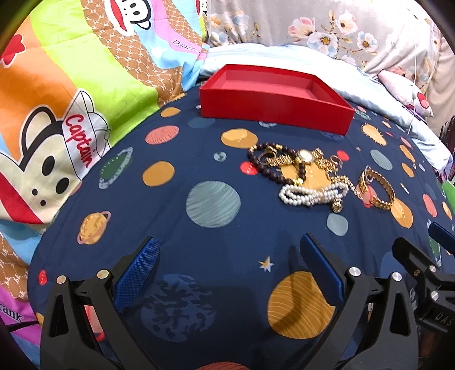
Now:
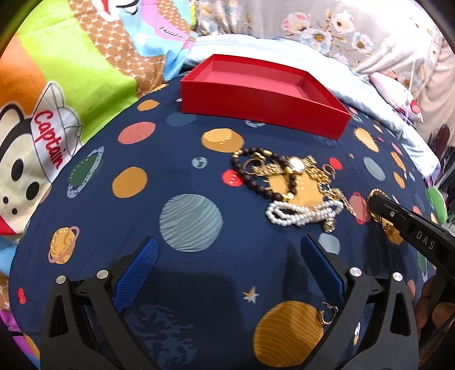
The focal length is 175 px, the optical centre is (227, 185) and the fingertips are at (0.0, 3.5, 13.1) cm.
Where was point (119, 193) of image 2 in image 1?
[149, 182]
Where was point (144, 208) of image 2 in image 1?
[171, 194]
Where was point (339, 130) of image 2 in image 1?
[345, 126]
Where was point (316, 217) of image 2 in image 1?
[324, 197]
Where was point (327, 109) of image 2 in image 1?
[332, 106]
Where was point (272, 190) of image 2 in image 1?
[283, 177]
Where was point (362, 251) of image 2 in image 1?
[371, 232]
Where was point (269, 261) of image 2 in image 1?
[282, 235]
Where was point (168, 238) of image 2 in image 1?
[193, 216]
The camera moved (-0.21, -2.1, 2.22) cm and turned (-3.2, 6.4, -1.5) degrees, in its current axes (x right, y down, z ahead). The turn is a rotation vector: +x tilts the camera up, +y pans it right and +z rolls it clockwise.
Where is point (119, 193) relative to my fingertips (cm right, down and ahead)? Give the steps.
Same point in image 1: (149, 182)
Lens distortion: large, but it mostly cancels out here
Without the rotation = (149, 182) rotated by (3.2, -6.4, 1.5) degrees = (124, 169)
Parallax in y = 169 - 193 = -24 px
Pixels from centre = 169 - 185 = -16 px
Depth = (focal length * move down - pixels from centre * move ahead) / parallax = (175 * (-2.1) - (-16) * 2.22) / (-24) = (-367.5 - (-35.52)) / (-24) = -331.98 / (-24) = 13.8 cm
Right of the camera ~ -9.9 cm
Down from the camera ~ 0.8 cm
Offset = (right, down, depth) - fingertips = (-9.9, 0.8, 13.8) - (0.0, 3.5, 13.1) = (-9.9, -2.7, 0.7) cm
Would the fingertips close on that exact spot? no
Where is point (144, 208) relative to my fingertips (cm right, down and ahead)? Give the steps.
Same point in image 1: (171, 194)
Lens distortion: too large to triangulate
Estimated depth ~ 12.8 cm
Right of the camera ~ -6.7 cm
Down from the camera ~ 1.9 cm
Offset = (right, down, depth) - fingertips = (-6.7, 1.9, 12.8) - (0.0, 3.5, 13.1) = (-6.7, -1.6, -0.3) cm
Would the fingertips close on that exact spot? no
